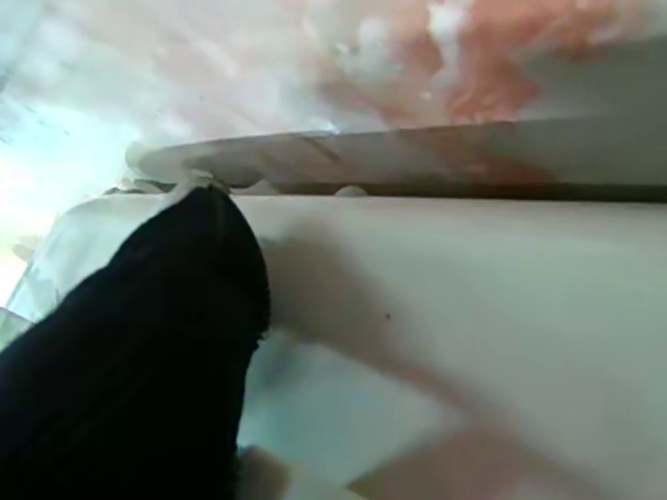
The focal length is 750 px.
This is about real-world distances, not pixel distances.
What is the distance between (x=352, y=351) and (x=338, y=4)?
2.09 inches

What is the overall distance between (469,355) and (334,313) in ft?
0.09

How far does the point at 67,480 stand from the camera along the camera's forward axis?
0.06 metres

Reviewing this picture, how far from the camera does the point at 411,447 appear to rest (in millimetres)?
110

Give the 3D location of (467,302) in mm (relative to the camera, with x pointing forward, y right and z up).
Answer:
(112, 19, -8)

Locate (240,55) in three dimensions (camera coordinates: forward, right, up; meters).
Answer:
(0.140, -0.018, 0.036)

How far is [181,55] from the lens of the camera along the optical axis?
15.0cm

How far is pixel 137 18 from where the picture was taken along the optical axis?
144mm

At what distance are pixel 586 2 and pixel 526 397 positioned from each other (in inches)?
1.93

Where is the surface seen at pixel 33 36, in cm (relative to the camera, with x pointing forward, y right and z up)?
(17.1, -7.1, 5.1)

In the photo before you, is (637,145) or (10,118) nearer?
(637,145)

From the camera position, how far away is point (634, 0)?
0.09 metres

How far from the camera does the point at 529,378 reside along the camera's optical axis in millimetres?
103

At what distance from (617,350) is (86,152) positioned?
0.638 feet

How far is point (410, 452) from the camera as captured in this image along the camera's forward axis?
11.0cm

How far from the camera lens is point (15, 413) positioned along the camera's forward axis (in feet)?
0.21

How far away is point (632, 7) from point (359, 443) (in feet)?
0.22

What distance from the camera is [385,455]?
113 millimetres

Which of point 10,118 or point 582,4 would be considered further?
point 10,118
